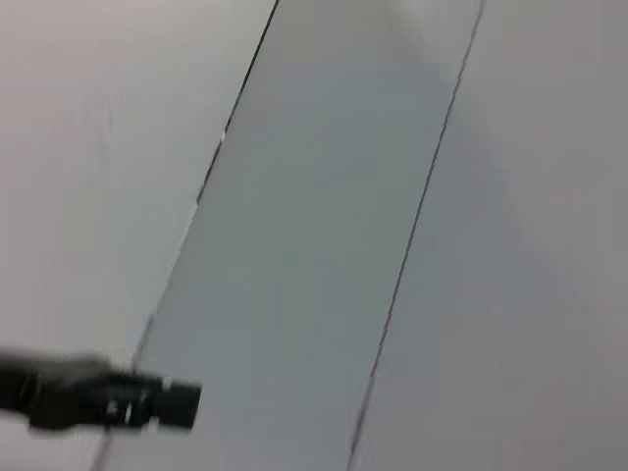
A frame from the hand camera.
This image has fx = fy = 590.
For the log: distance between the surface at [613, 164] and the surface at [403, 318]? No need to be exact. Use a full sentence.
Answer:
The surface at [403, 318] lies at a distance from the surface at [613, 164] of about 0.27m.
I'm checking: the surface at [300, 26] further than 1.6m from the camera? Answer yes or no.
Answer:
no
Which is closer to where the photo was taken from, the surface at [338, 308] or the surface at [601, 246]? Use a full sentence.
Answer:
Of the surface at [338, 308] and the surface at [601, 246], the lower depth value goes to the surface at [601, 246].
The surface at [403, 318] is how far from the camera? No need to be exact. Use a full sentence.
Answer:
The surface at [403, 318] appears at a camera distance of 0.67m.
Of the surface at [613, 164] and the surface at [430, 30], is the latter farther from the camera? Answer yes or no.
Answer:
yes
